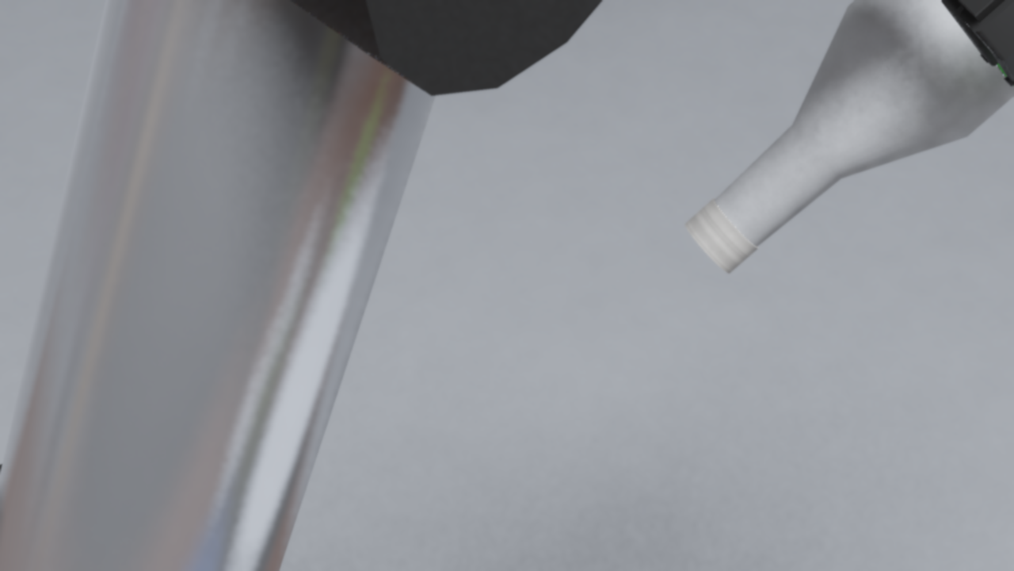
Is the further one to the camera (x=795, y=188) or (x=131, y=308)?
(x=795, y=188)

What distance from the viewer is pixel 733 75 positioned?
2.27 meters

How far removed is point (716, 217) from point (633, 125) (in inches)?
57.82

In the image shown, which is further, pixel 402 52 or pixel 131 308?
pixel 131 308

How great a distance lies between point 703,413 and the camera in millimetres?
1853

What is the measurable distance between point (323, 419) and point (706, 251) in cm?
35.2

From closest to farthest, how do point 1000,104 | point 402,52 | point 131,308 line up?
point 402,52 → point 131,308 → point 1000,104

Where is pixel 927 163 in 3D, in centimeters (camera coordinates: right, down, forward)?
(54.3, -15.7, 216.4)

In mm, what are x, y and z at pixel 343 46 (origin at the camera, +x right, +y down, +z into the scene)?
(-33, -48, 340)

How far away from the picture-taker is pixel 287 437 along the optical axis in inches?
15.59

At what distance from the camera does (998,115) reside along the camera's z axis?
2.24 meters

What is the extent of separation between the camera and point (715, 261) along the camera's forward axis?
0.73 m

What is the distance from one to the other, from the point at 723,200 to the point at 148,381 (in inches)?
15.85

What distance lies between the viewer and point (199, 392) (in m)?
0.38

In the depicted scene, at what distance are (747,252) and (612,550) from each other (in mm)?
1025

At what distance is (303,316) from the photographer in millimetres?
376

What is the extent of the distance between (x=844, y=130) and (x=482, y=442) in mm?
1139

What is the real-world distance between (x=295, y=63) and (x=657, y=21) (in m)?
2.05

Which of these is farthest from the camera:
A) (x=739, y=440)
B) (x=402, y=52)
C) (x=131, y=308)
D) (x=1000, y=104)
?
(x=739, y=440)

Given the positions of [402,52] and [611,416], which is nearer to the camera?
[402,52]

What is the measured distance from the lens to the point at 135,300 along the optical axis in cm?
36.9

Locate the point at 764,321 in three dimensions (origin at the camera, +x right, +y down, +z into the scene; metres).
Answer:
(0.301, 0.042, 1.955)

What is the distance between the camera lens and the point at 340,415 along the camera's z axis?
1.83m
